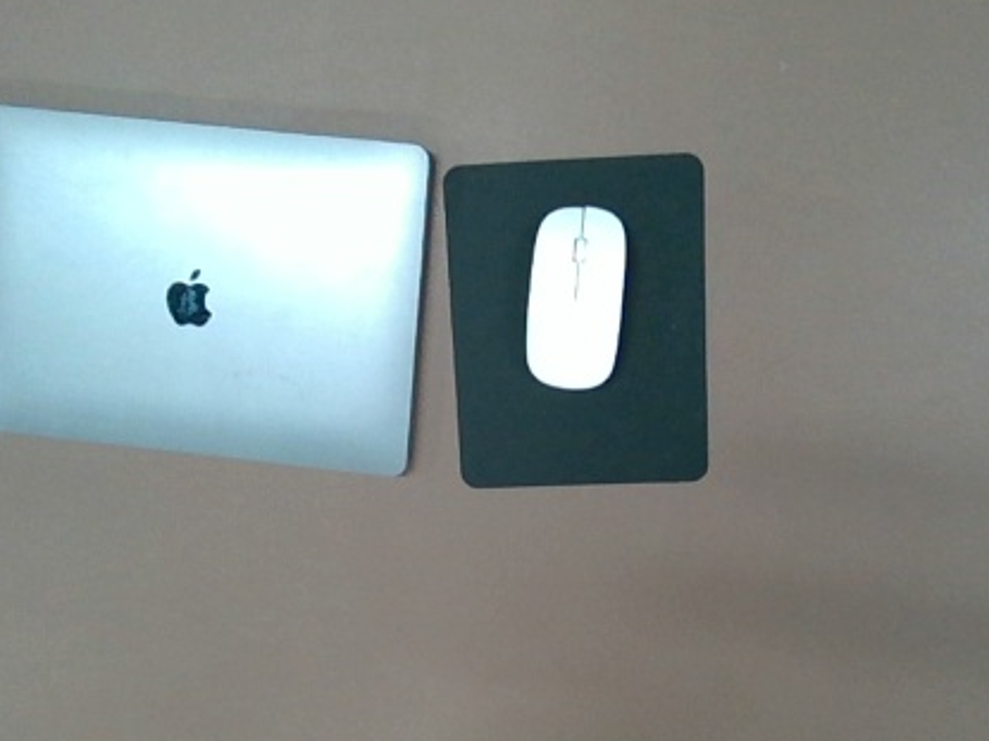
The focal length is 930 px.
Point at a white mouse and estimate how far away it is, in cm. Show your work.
Location: (580, 241)
Edge pixels: (568, 389), (583, 209)
Apparent size = √((583 - 568)² + (389 - 209)²) = 181 px
Real size ≈ 11.3 cm
Distance from the camera = focal length · real size / apparent size = 930 · 11.3 / 181 = 58.1 cm
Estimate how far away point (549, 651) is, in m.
0.643
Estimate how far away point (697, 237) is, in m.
0.584
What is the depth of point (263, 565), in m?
0.642
